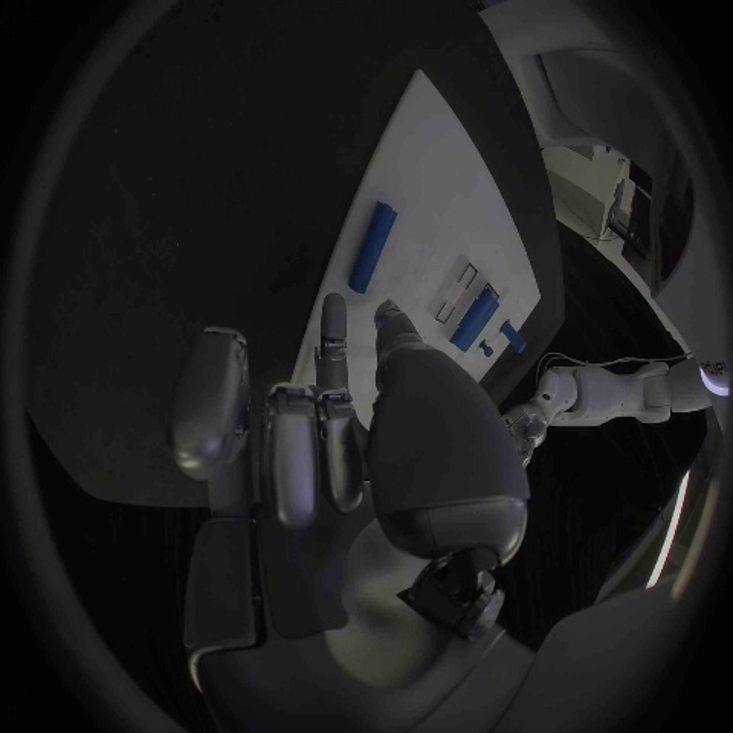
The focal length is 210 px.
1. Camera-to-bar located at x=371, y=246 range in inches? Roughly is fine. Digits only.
5
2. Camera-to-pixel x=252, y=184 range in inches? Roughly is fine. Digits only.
3
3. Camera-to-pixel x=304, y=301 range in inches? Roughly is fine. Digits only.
6
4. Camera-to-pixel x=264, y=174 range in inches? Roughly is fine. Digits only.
3
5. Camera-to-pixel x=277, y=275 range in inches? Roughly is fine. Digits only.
5
